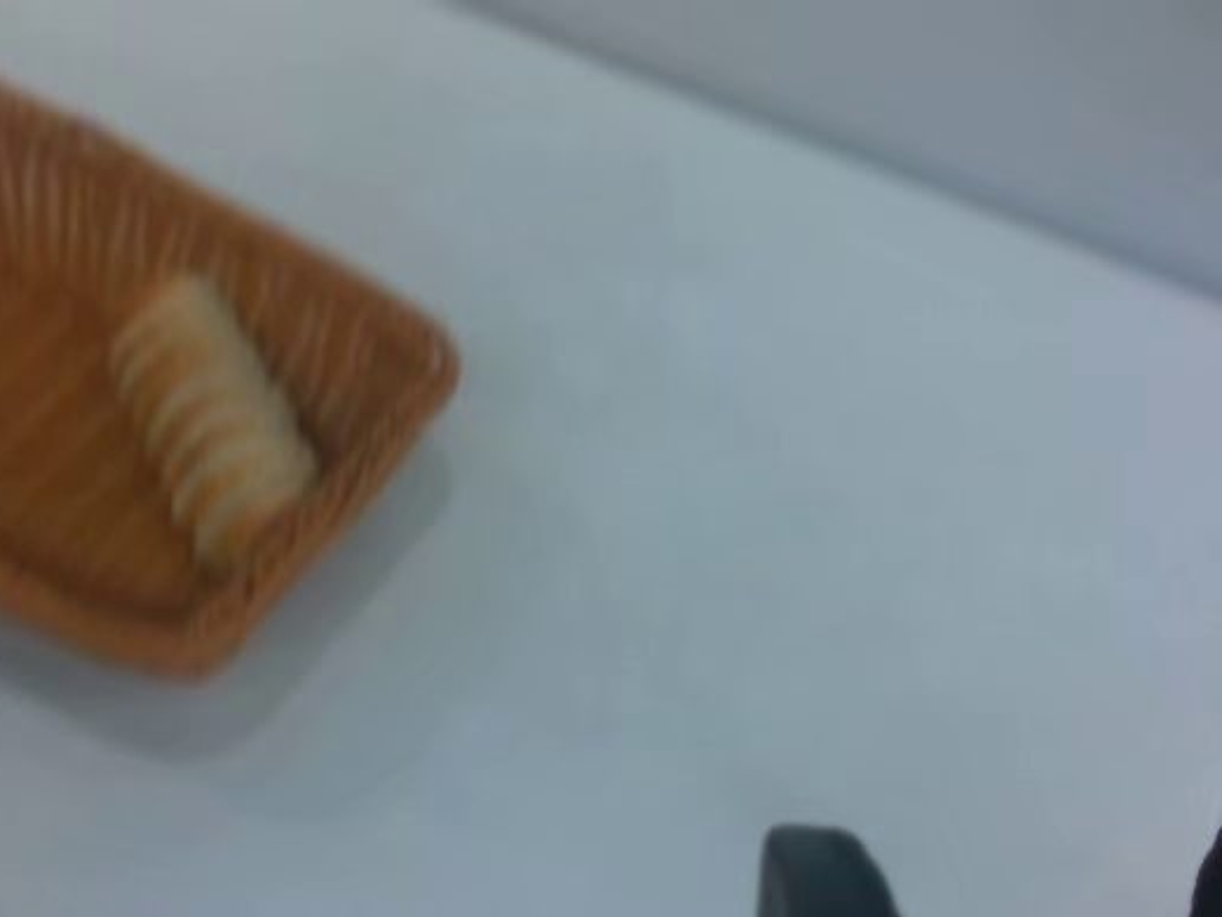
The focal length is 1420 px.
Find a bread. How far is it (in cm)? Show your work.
Pixel: (228, 451)
Edges: (149, 448), (275, 385)
Span in pixels = sqrt((275 - 149)^2 + (448 - 385)^2) = 141 px
Real span ≈ 5.8 cm
Depth = focal length * real span / span in pixels = 1420 * 5.8 / 141 = 58.4 cm
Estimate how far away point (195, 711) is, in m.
0.582
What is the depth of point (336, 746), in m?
0.580
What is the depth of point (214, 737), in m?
0.577
